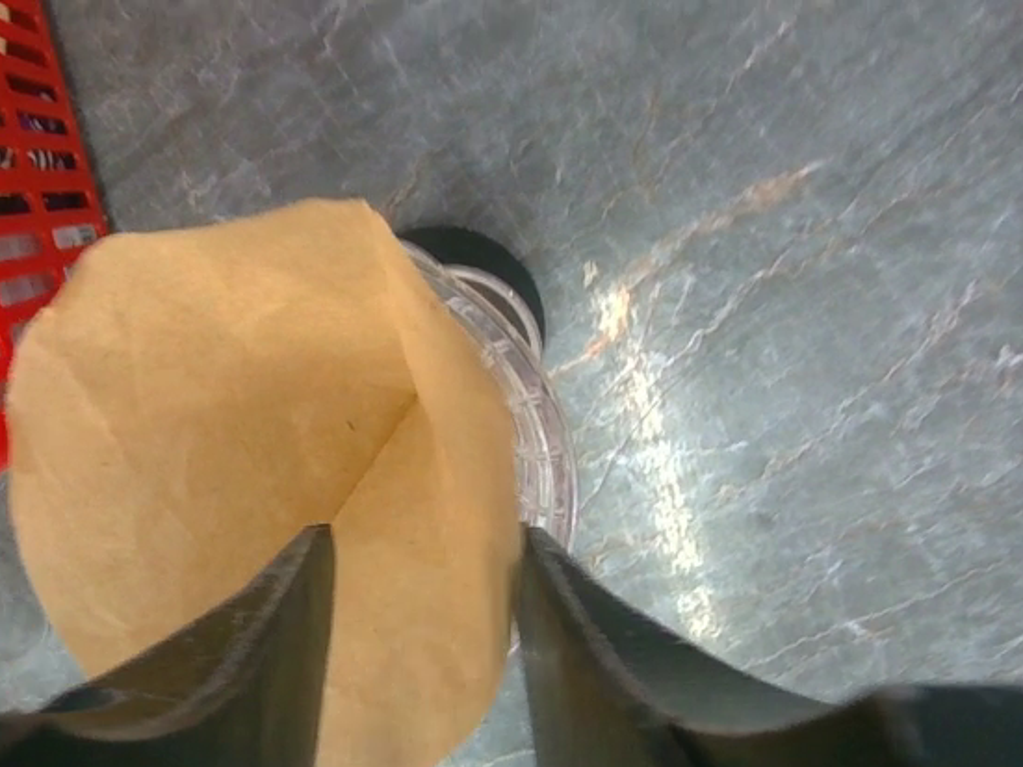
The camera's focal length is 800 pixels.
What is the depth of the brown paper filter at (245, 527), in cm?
14.9
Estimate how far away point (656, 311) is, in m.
0.348
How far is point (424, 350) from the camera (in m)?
0.135
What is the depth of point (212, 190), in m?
0.359
